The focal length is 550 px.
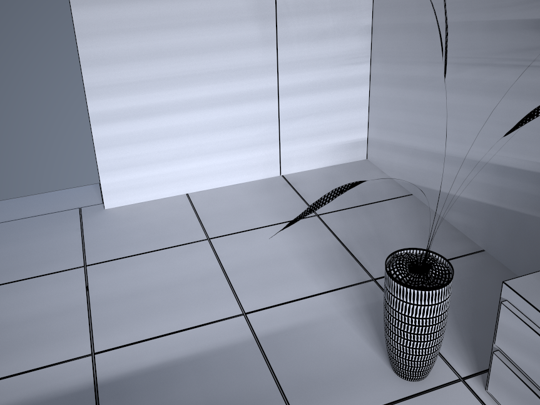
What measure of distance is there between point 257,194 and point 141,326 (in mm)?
1169

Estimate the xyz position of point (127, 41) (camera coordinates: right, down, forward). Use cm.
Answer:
(-73, -82, 275)

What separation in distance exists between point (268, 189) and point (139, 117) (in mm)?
861

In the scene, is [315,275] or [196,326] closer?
[196,326]

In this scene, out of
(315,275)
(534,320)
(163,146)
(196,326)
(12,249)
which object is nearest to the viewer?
(534,320)

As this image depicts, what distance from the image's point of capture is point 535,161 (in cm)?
223

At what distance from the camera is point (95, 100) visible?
2.83 metres

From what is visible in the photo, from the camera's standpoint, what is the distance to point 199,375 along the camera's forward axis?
2.06 m

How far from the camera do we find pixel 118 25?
269 centimetres

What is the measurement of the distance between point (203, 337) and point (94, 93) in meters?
1.40

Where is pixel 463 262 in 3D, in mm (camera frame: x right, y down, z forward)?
(890, 272, 2598)

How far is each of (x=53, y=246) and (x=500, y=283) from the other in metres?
2.12

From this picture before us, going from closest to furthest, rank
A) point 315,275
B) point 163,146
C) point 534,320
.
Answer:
point 534,320
point 315,275
point 163,146

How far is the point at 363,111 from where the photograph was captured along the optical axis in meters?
3.43

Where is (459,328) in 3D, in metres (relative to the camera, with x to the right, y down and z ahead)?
(0.74, 0.48, 2.23)

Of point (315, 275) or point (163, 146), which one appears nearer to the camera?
point (315, 275)

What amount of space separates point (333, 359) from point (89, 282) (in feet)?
3.80

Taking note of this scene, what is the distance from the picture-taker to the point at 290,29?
302cm

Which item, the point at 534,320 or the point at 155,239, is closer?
the point at 534,320

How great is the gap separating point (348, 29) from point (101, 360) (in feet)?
7.14

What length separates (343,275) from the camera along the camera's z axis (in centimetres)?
254

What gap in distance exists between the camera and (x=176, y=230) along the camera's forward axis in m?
2.92

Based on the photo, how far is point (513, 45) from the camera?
2194 mm
